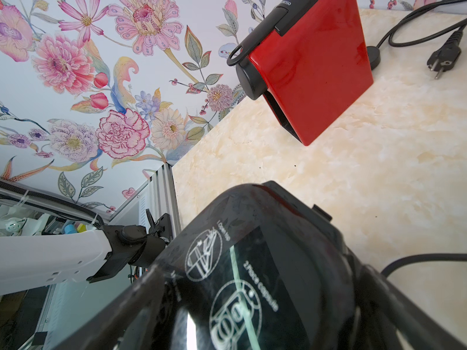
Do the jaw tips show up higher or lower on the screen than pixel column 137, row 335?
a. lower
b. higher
b.
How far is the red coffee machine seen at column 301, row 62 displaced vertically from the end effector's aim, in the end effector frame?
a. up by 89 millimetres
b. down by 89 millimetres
a.
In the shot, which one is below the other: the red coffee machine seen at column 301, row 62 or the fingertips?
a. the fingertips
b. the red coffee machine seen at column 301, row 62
a.
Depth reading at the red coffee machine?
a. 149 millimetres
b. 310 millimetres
b.
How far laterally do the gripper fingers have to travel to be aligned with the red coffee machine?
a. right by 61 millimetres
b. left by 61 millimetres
a.
